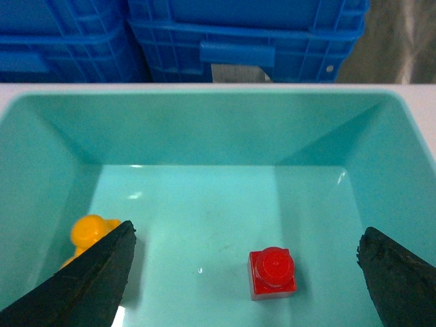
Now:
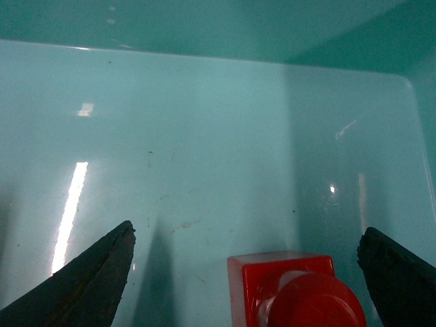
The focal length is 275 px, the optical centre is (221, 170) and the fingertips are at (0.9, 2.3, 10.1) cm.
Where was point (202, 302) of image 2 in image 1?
[235, 285]
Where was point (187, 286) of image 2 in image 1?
[227, 277]
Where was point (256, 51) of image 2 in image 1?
[257, 161]
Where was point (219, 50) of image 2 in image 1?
[233, 161]
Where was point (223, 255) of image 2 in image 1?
[245, 261]
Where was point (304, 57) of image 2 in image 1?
[284, 162]
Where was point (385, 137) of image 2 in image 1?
[332, 199]
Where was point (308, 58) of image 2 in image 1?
[286, 162]
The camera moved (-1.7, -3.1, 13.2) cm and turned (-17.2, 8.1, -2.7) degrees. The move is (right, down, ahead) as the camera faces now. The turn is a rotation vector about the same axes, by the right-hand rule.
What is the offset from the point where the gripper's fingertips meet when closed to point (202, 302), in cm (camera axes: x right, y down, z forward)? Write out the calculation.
In image 1: (235, 285)
Lens distortion: small
Without the rotation = (235, 285) rotated by (17.2, -8.1, 2.7) degrees = (193, 196)
Shift in y = 196 - 302 = -106 px
Pixels from centre = 196 - 170 = 26 px
Depth = (focal length * move down - pixels from centre * move ahead) / shift = (275 * (-3.1) - 26 * 13.2) / (-106) = (-852.5 - 343.2) / (-106) = -1195.7 / (-106) = 11.3 cm
Right of the camera = (x - centre x) * depth / focal length = (202 - 221) * 11.3 / 275 = -0.8 cm
Down from the camera = (y - centre y) * depth / focal length = (302 - 170) * 11.3 / 275 = 5.4 cm
Offset = (right, down, depth) - fingertips = (-0.8, 5.4, 11.3) - (0.9, 2.3, 10.1) = (-1.7, 3.1, 1.2) cm
Between the fingers? no
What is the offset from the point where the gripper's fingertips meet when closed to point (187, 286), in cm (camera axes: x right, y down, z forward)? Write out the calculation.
In image 1: (227, 277)
Lens distortion: small
Without the rotation = (227, 277) rotated by (17.2, -8.1, 2.7) degrees = (186, 189)
Shift in y = 189 - 286 = -97 px
Pixels from centre = 189 - 170 = 19 px
Depth = (focal length * move down - pixels from centre * move ahead) / shift = (275 * (-3.1) - 19 * 13.2) / (-97) = (-852.5 - 250.8) / (-97) = -1103.3 / (-97) = 11.4 cm
Right of the camera = (x - centre x) * depth / focal length = (187 - 221) * 11.4 / 275 = -1.4 cm
Down from the camera = (y - centre y) * depth / focal length = (286 - 170) * 11.4 / 275 = 4.8 cm
Offset = (right, down, depth) - fingertips = (-1.4, 4.8, 11.4) - (0.9, 2.3, 10.1) = (-2.3, 2.5, 1.3) cm
Between the fingers? no
